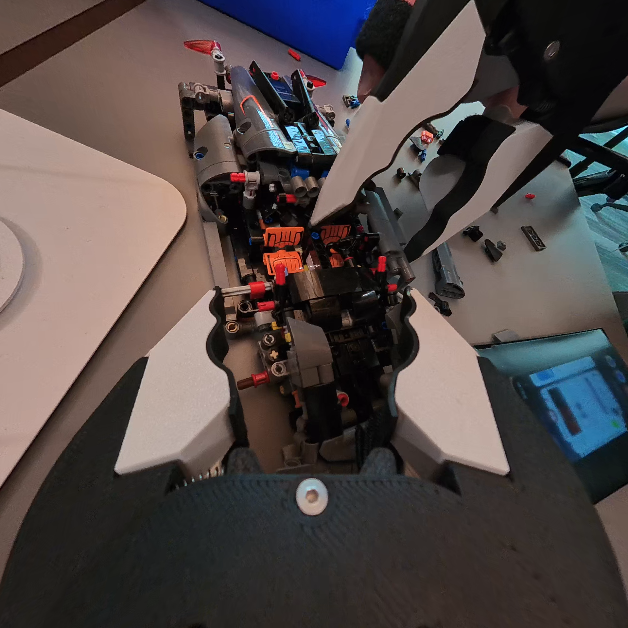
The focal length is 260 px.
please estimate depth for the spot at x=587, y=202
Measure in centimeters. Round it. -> 217 centimeters
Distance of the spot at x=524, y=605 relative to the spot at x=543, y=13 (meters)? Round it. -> 0.17 meters
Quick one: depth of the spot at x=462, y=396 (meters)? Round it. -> 0.07 meters
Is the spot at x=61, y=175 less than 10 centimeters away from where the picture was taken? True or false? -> false
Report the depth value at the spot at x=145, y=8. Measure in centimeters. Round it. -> 25 centimeters
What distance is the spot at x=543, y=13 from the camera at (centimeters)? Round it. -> 10 centimeters
